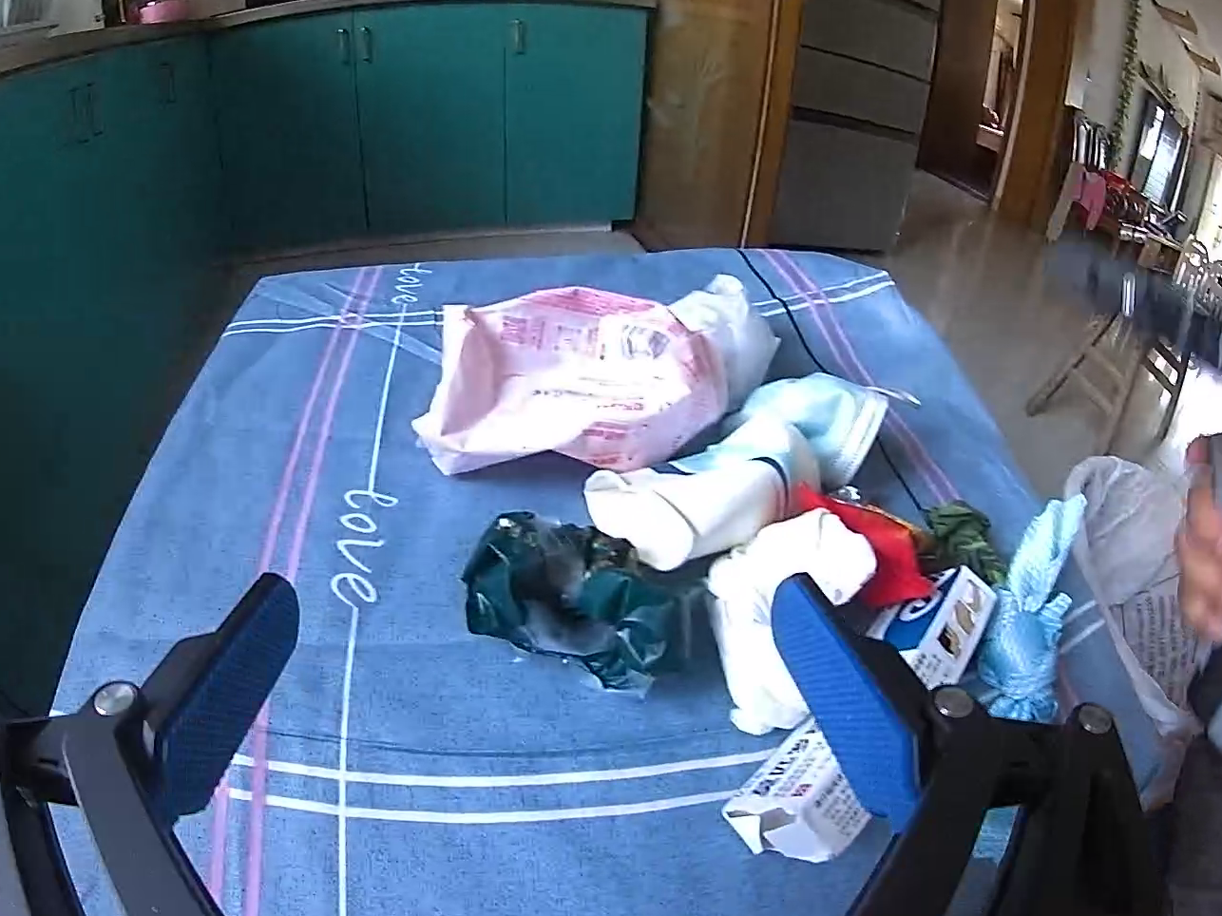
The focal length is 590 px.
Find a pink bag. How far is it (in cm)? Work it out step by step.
Location: (576, 384)
Endpoints: (439, 381), (725, 378)
Size in the image = √((725 - 439)² + (381 - 378)²) = 286 px
Actual size ≈ 13.5 cm
Depth = focal length × actual size / size in the image = 590 × 13.5 / 286 = 27.8 cm
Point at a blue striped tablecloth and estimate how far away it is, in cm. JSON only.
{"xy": [386, 878], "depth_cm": 13.9}
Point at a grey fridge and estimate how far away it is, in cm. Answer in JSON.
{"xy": [869, 42], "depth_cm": 138.9}
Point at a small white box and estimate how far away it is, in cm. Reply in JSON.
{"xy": [794, 793], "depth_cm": 13.5}
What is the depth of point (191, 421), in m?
0.32
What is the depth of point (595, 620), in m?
0.19
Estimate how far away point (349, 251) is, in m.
1.70
